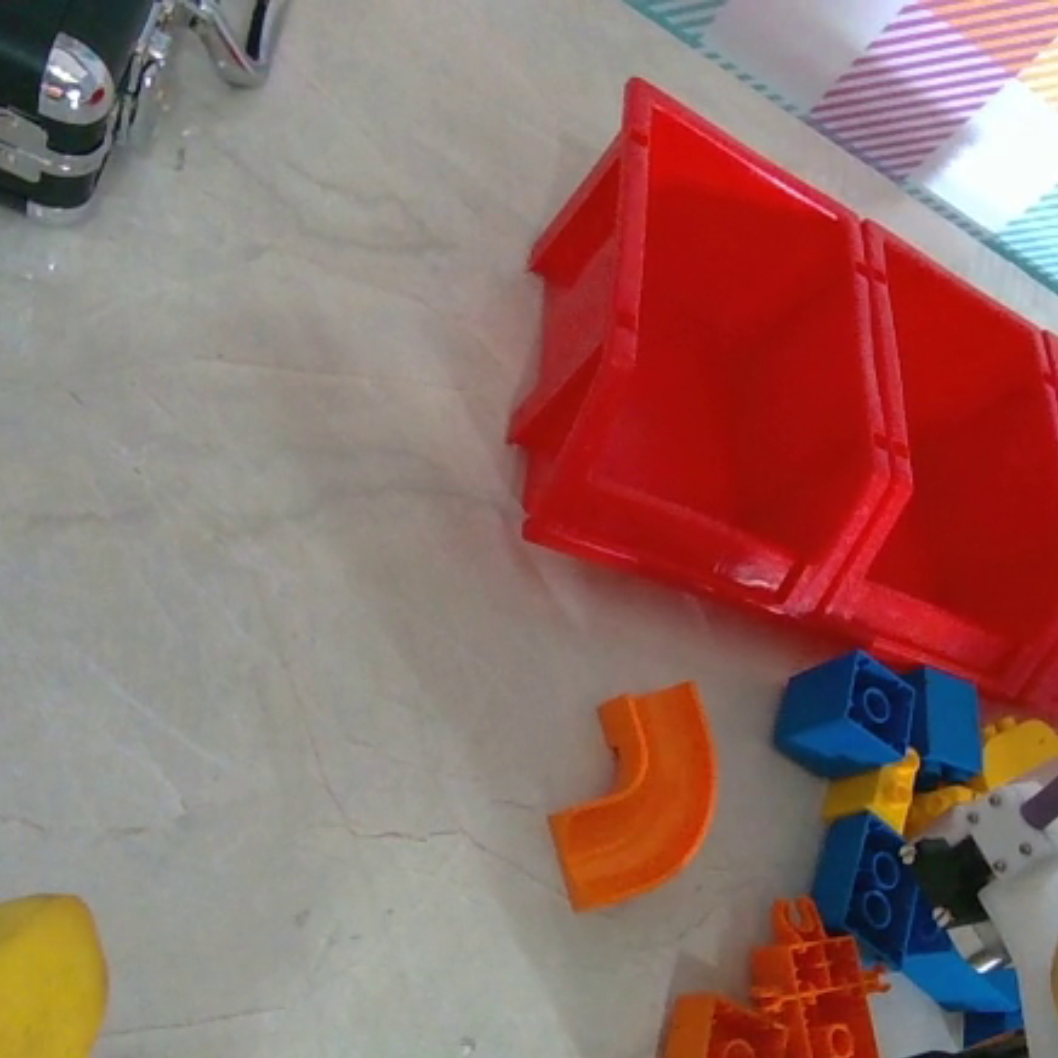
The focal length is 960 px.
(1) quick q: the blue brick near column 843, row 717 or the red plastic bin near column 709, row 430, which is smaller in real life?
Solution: blue brick
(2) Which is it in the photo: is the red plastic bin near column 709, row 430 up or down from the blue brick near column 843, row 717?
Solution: up
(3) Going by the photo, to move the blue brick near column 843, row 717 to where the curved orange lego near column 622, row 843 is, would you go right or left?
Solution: left
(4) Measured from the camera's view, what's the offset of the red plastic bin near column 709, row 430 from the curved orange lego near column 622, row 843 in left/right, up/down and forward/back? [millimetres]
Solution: 45 to the right, 152 up, 113 forward
